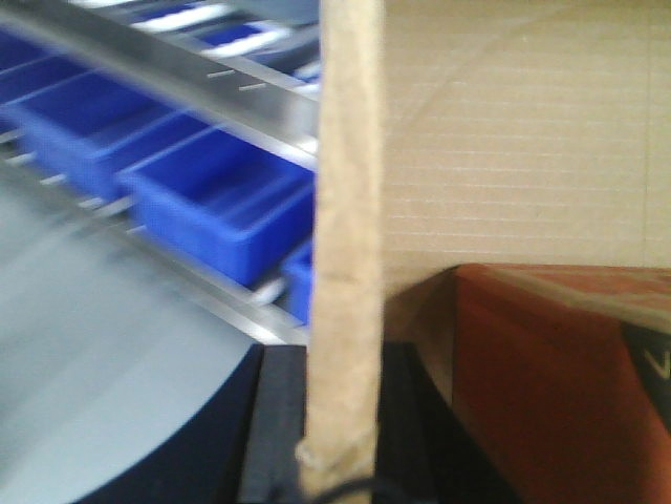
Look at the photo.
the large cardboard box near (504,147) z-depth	0.26 m.
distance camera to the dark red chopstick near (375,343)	No dark red chopstick in this image.
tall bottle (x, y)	No tall bottle visible.
